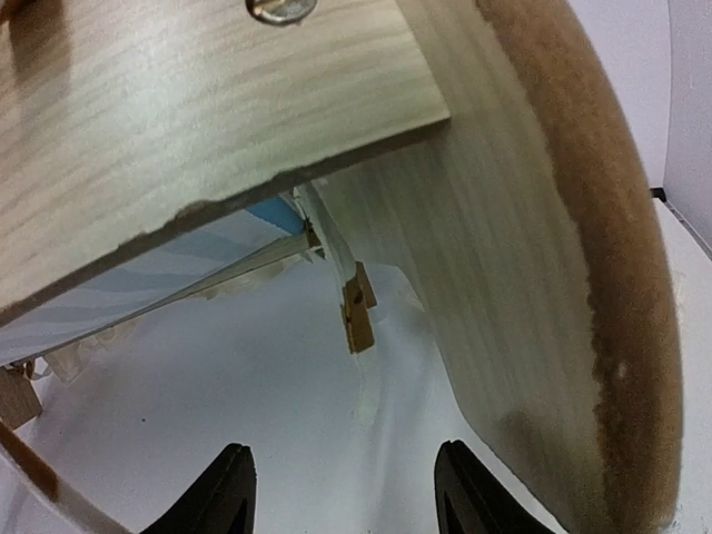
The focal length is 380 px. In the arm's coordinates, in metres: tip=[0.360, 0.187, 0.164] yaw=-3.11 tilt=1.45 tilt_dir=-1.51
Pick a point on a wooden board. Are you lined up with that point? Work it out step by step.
Wooden board: pixel (154, 117)
Where the gripper would land if lowered vertically: (345, 462)
Error right in the image ≈ -0.003 m
Error up in the image ≈ 0.004 m
Image right, in the arm's axes = (cos(yaw), sin(yaw)) = (cos(-3.11), sin(-3.11)) = (-1.000, -0.032)
Image up, in the arm's axes = (-sin(yaw), cos(yaw)) = (0.032, -1.000)
Move = error right * image right + error up * image up = -0.003 * (-1.000, -0.032) + 0.004 * (0.032, -1.000) = (0.003, -0.004) m
Target = tip + move = (0.360, 0.187) + (0.003, -0.004) = (0.363, 0.183) m
Length of the move = sqrt(0.003^2 + (-0.004)^2) = 0.005 m
Lined up (within 0.02 m)? 0.005 < 0.02, so yes
